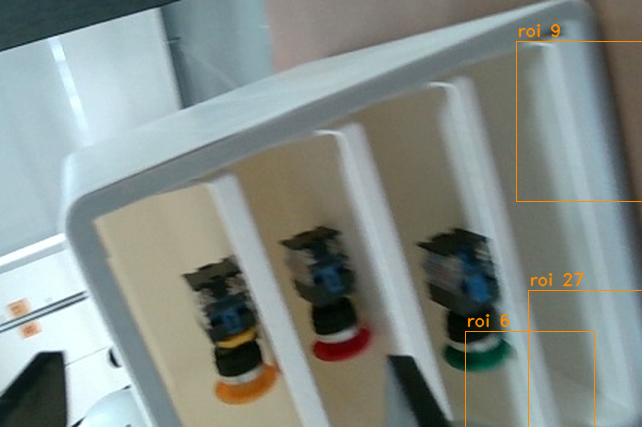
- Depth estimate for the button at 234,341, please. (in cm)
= 32.1
